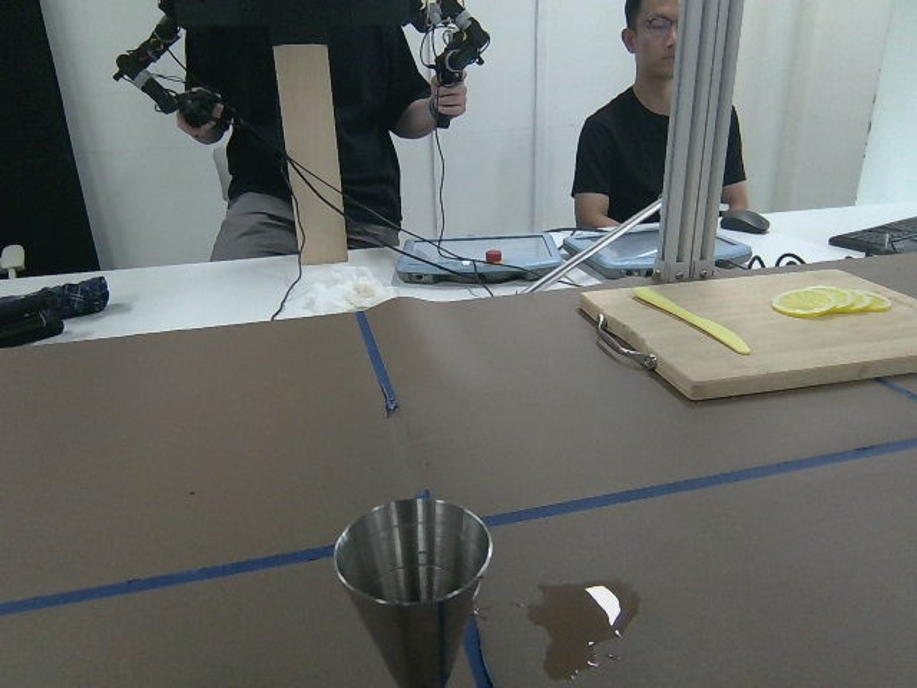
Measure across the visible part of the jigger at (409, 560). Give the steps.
Physical size ≈ 4.8 cm
Edges: (380, 650), (429, 500)
Size in pixels = sqrt((429 - 380)^2 + (650 - 500)^2) = 158 px
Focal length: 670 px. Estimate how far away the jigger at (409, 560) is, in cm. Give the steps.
Distance from the camera = focal length * physical size / size in pixels = 670 * 4.8 / 158 = 20.4 cm
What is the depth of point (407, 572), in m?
0.221
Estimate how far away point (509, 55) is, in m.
2.533
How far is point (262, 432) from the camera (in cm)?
50.5
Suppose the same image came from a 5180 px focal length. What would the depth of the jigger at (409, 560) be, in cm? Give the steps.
Distance from the camera = focal length * physical size / size in pixels = 5180 * 4.8 / 158 = 157.4 cm
